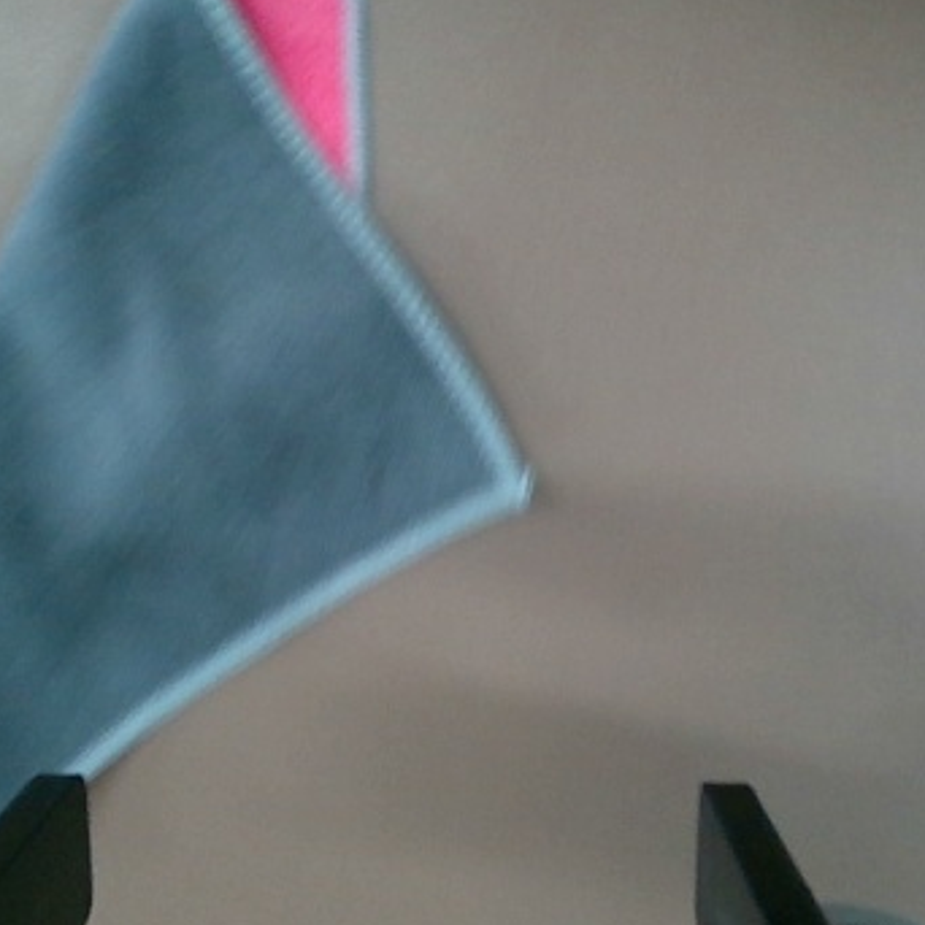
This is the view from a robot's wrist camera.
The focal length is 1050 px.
1. What forward advance puts the fingertips level with the grey cloth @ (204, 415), in centimeters?
That'd be 13.7 cm.
2. In the wrist image, what vertical offset does the grey cloth have from the end effector's pointing axis, in centimeters?
Go 4.7 cm up.
3. how much do we shift the wrist sideways to center the fingers on the grey cloth
In centimeters, please.
My estimate is 6.3 cm to the left.
